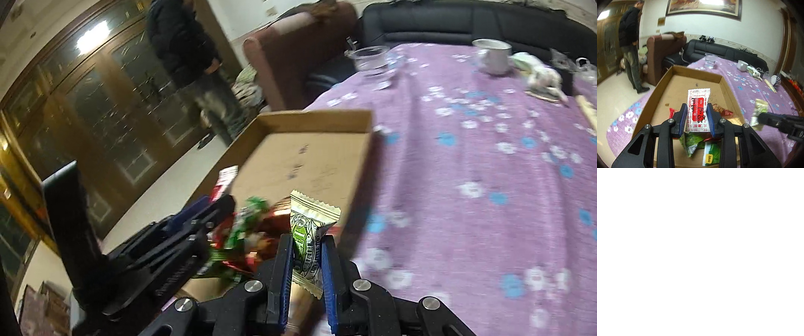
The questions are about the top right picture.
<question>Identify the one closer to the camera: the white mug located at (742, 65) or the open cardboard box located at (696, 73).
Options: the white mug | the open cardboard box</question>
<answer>the open cardboard box</answer>
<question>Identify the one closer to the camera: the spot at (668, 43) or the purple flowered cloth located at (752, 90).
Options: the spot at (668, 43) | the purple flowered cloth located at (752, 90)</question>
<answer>the purple flowered cloth located at (752, 90)</answer>
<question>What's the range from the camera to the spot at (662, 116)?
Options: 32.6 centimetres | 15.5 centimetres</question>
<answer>15.5 centimetres</answer>
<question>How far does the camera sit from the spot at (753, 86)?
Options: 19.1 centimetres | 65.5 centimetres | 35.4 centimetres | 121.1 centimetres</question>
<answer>35.4 centimetres</answer>
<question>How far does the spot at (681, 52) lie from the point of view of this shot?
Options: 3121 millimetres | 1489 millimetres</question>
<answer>1489 millimetres</answer>
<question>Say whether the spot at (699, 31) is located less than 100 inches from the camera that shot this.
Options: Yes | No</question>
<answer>Yes</answer>
